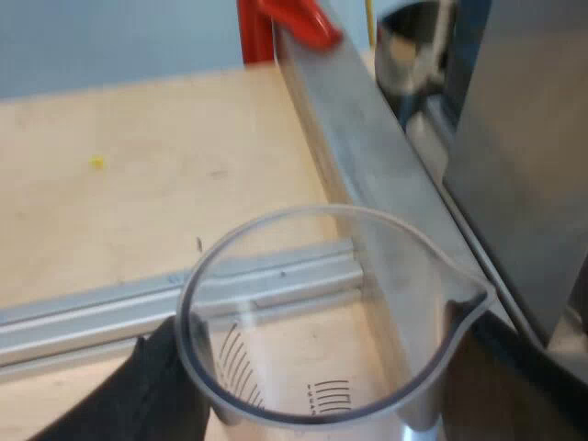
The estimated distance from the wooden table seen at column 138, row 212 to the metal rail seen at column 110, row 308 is 10cm.
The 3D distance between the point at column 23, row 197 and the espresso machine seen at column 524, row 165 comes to 33cm.
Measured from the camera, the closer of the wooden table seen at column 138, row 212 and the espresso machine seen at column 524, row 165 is the espresso machine.
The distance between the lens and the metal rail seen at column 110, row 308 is 30cm.
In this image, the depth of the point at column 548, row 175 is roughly 23cm.
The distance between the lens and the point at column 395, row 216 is 31cm.
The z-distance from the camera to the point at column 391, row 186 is 32cm.
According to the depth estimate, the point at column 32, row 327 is 29cm from the camera.
